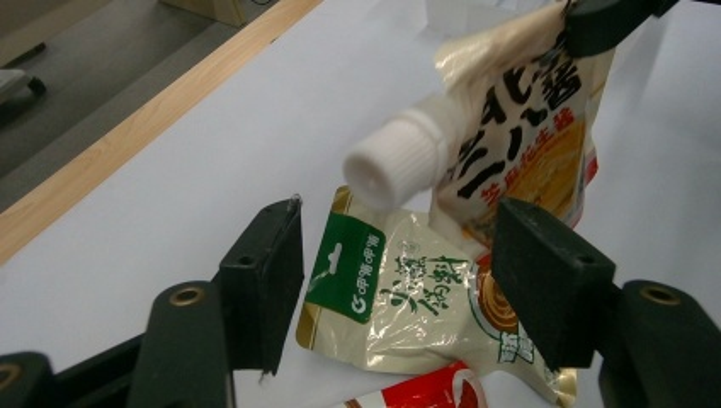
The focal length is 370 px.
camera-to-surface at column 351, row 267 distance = 10 inches
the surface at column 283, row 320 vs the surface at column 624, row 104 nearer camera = the surface at column 283, row 320
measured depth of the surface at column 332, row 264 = 10 inches
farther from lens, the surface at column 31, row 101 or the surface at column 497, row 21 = the surface at column 31, row 101
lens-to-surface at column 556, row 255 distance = 3 inches
